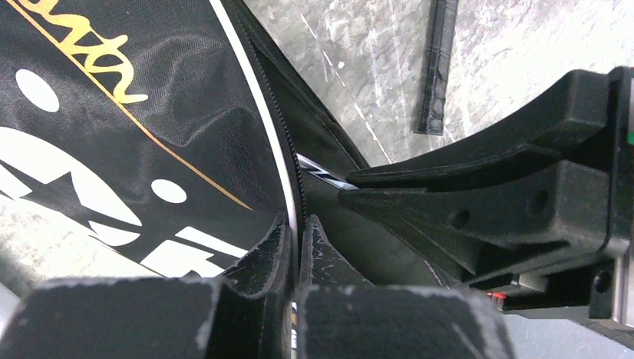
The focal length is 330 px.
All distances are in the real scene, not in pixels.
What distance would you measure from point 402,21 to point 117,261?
376 millimetres

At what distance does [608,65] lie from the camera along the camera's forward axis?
0.428 metres

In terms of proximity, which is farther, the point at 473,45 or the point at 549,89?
the point at 473,45

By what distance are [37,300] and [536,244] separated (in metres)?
0.123

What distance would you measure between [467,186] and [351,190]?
6.2 centimetres

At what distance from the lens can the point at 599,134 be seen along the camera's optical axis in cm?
9.5

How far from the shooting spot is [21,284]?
29.9 cm

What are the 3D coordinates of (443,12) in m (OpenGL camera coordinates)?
(0.132, 0.174, -0.344)

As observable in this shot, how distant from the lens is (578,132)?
0.097 metres

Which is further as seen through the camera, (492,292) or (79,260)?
(79,260)

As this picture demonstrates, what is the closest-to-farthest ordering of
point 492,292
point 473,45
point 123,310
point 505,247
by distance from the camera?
point 123,310 → point 505,247 → point 492,292 → point 473,45

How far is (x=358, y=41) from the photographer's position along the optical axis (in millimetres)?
339

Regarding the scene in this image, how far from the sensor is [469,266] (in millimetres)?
147

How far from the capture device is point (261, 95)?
113 mm

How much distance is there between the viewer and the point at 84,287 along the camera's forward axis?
0.034 meters

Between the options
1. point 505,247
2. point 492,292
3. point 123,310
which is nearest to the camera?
point 123,310

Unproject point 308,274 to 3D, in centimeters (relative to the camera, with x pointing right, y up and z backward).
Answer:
(-0.2, -2.3, -8.0)

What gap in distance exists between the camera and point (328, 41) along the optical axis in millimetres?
331

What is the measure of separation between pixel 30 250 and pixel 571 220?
392 millimetres

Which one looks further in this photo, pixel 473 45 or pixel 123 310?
pixel 473 45

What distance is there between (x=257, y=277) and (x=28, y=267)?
0.338 meters

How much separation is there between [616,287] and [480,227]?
0.121 feet

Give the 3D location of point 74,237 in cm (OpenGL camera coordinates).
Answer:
(-22.5, -5.3, -30.3)
